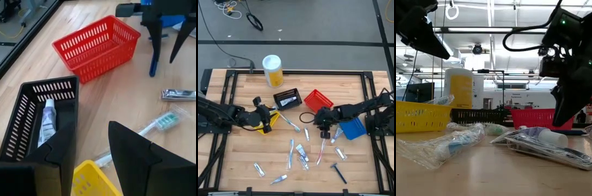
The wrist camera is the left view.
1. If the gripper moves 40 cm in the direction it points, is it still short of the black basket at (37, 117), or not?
No
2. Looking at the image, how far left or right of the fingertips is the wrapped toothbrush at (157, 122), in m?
Right: 0.110 m
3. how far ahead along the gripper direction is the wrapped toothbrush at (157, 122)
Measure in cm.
13.9 cm
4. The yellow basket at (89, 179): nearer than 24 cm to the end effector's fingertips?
Yes
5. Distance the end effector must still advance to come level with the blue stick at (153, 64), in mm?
238 mm
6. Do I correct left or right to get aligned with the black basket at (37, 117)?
Left
